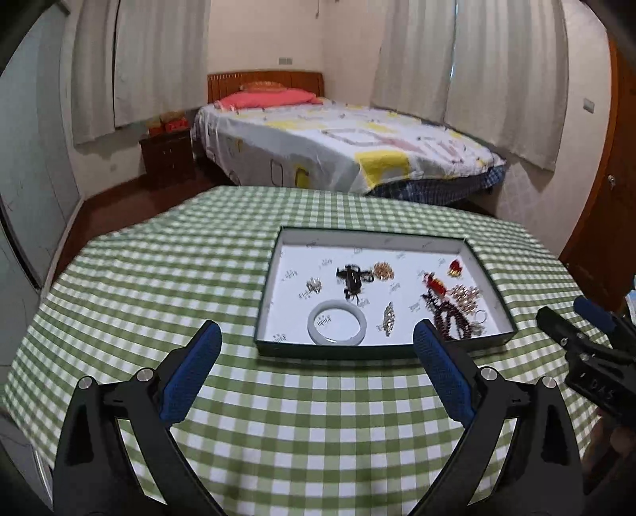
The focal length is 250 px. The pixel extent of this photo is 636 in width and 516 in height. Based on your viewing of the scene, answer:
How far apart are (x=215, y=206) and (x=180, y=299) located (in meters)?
0.299

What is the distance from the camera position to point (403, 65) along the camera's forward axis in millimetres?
1486

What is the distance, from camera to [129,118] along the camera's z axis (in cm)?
137.1

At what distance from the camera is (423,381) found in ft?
0.739

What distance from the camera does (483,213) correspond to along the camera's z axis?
5.098ft

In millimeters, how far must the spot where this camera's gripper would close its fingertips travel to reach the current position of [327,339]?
145

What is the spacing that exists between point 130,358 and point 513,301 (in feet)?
1.874

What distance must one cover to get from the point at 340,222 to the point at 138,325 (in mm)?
406

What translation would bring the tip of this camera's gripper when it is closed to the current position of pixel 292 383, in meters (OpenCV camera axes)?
(-0.026, 0.095, 0.094)

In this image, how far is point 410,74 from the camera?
1473mm

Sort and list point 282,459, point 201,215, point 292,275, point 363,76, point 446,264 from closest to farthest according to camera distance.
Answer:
1. point 282,459
2. point 292,275
3. point 446,264
4. point 201,215
5. point 363,76

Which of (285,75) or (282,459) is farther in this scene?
(285,75)

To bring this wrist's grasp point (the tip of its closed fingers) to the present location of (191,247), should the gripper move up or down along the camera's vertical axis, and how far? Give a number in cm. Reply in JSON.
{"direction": "up", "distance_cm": 5.1}

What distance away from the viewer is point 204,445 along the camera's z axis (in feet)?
0.525

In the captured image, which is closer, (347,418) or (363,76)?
(347,418)

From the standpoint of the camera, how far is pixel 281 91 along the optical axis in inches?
72.89

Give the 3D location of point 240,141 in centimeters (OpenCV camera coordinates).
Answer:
(-40.1, -59.4, 112.2)

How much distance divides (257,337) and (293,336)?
0.048 meters

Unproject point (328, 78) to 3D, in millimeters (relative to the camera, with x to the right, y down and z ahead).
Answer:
(116, -2076, 2313)

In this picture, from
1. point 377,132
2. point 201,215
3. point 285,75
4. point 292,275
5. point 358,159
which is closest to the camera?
point 292,275

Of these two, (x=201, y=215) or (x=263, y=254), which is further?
(x=201, y=215)

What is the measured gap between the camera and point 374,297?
321mm

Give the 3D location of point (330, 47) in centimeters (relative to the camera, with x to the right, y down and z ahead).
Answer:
(14.2, -239.4, 204.7)

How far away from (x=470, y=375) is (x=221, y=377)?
23.5 centimetres

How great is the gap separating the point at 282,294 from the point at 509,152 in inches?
70.66

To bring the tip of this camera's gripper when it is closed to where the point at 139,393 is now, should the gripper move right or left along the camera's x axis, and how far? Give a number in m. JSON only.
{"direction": "left", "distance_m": 0.057}

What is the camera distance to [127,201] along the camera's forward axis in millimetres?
1581
